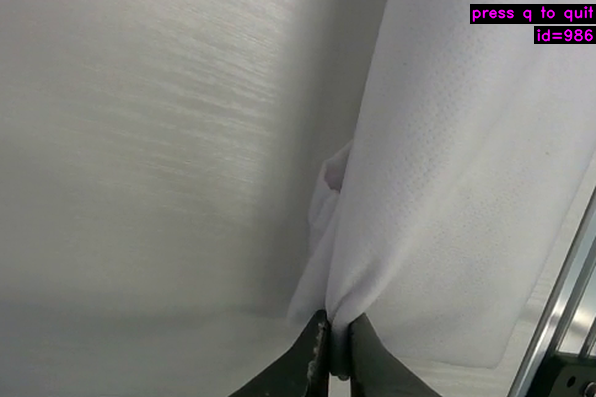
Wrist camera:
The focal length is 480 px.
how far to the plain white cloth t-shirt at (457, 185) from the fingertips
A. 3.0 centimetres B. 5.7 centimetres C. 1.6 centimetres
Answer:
B. 5.7 centimetres
